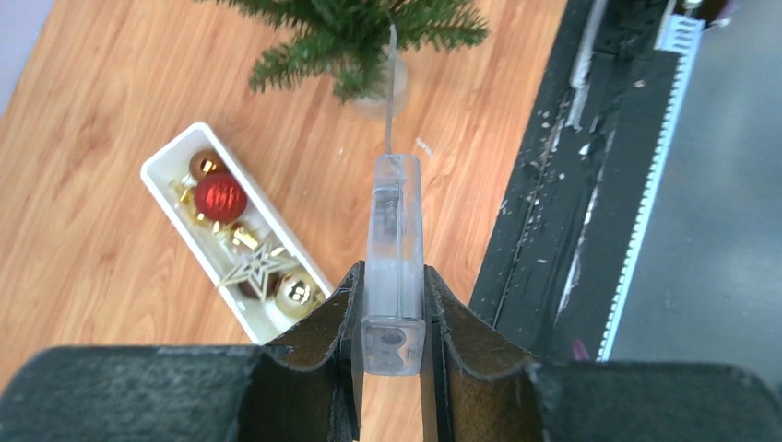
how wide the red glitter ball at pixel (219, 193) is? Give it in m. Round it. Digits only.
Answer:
0.06
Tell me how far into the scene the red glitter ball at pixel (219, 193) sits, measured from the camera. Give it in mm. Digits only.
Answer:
438
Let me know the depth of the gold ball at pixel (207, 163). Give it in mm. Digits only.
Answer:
482
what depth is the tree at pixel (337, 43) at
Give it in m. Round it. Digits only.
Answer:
0.27
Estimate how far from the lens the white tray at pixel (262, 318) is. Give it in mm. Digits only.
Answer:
453
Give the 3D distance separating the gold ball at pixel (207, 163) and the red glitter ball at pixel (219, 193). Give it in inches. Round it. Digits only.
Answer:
3
